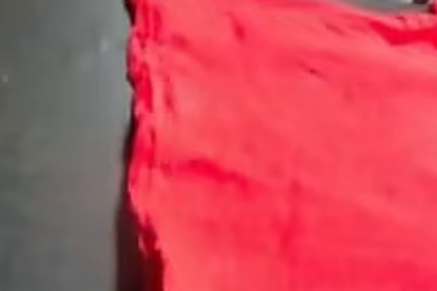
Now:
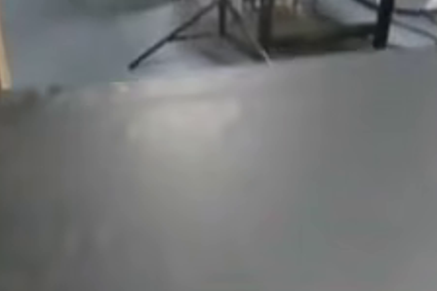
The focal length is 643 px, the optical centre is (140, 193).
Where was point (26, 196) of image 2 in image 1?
[65, 4]
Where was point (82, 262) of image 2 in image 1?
[110, 67]
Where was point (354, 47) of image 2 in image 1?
hidden
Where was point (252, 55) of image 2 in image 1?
hidden
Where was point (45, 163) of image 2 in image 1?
out of view
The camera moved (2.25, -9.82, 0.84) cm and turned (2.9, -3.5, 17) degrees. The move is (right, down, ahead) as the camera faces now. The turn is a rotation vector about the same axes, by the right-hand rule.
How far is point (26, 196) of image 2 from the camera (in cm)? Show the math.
Match in image 1: (65, 4)
Lens distortion: small
With the camera's turn undone = (65, 4) rotated by (-2.9, 3.5, -17) degrees = (59, 63)
Disparity in y = 63 - 196 = -133 px
Pixels from centre = 63 - 193 = -130 px
Depth = (focal length * move down - pixels from centre * move ahead) / disparity = (643 * (-9.82) - (-130) * 0.84) / (-133) = (-6314.26 - (-109.2)) / (-133) = -6205.06 / (-133) = 46.7 cm
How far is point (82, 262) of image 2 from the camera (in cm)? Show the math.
Match in image 1: (110, 67)
Lens distortion: small
With the camera's turn undone = (110, 67) rotated by (-2.9, 3.5, -17) degrees = (118, 109)
Disparity in y = 109 - 262 = -153 px
Pixels from centre = 109 - 193 = -84 px
Depth = (focal length * move down - pixels from centre * move ahead) / disparity = (643 * (-9.82) - (-84) * 0.84) / (-153) = (-6314.26 - (-70.56)) / (-153) = -6243.7 / (-153) = 40.8 cm
